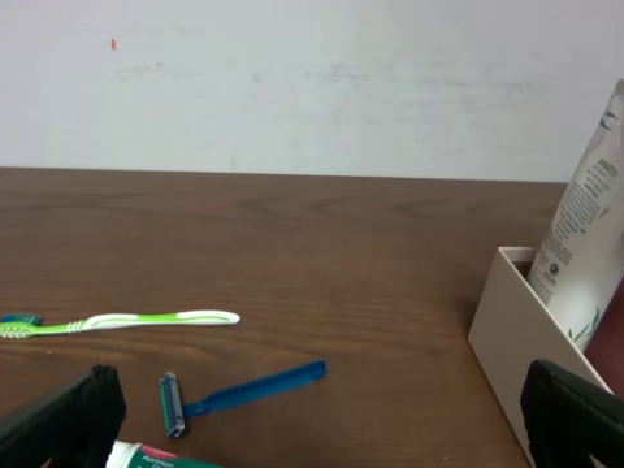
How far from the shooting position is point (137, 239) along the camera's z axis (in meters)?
0.451

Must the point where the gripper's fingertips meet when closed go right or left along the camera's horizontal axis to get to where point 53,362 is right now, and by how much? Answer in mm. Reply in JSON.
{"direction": "left", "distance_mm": 188}

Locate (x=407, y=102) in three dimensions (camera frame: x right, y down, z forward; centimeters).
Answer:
(13.1, -18.1, 57.8)

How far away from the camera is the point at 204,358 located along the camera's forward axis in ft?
1.048

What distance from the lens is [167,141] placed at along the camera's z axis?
587mm

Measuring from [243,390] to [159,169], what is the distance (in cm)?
41.2

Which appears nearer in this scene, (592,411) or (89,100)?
(592,411)

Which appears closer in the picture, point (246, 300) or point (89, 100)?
point (246, 300)

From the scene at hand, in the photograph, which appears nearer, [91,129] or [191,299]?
[191,299]

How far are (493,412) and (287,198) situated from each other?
0.353 meters

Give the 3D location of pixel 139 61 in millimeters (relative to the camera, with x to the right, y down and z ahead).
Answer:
(-218, -218, 532)

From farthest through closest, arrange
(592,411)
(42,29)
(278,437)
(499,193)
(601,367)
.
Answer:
(499,193), (42,29), (601,367), (278,437), (592,411)

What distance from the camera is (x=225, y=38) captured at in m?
0.523

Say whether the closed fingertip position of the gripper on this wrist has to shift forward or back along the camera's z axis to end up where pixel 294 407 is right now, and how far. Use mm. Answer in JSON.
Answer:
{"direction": "forward", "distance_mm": 192}

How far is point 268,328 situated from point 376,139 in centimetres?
35.4

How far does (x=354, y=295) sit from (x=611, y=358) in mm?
216

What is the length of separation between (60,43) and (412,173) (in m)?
0.498

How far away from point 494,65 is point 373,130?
0.586 feet

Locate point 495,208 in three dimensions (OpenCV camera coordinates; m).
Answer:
(0.248, -0.034, 0.567)

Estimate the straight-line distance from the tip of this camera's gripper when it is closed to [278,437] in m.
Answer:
0.198

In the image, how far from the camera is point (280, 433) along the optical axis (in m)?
0.269

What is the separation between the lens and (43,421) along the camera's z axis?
6.5 cm

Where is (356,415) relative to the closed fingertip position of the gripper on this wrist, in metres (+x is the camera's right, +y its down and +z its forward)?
(0.031, 0.088, 0.189)

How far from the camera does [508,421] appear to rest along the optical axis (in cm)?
28.5

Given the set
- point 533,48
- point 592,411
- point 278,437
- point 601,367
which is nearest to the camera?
point 592,411

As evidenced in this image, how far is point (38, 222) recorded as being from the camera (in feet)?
1.533

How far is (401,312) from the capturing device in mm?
377
